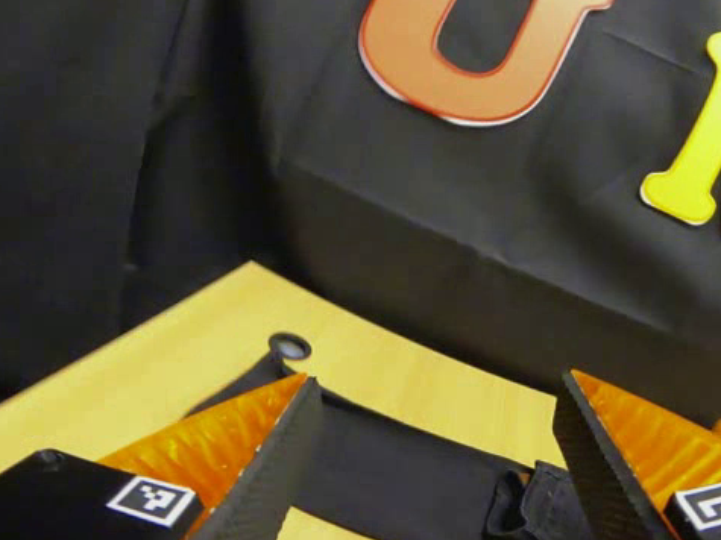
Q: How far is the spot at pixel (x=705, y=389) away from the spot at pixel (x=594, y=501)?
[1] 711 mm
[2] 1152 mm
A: 1
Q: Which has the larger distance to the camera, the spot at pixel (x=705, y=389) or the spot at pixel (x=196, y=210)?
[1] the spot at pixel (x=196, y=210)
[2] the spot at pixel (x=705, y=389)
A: 1
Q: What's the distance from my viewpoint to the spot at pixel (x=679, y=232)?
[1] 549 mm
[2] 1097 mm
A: 1
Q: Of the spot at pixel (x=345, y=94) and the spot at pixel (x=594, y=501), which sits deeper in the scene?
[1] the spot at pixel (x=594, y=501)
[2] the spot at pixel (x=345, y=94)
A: 2
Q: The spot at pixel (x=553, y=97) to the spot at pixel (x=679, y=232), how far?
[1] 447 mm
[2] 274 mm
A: 2
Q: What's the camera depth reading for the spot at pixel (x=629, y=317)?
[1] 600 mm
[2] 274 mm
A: 1
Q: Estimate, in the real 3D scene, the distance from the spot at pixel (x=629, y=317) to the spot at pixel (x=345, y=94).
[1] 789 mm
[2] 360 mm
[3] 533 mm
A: 3
